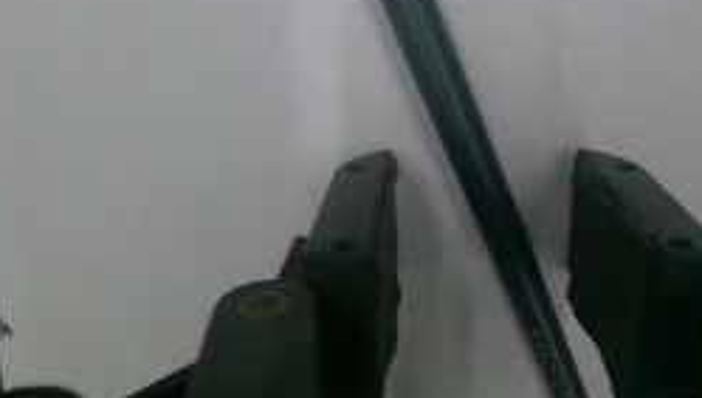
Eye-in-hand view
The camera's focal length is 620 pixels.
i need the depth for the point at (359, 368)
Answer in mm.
70
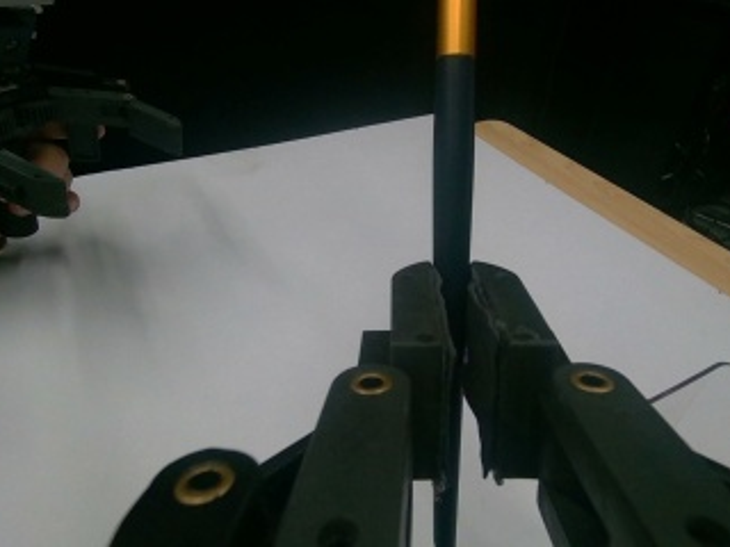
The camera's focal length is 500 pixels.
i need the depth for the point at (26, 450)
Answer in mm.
276
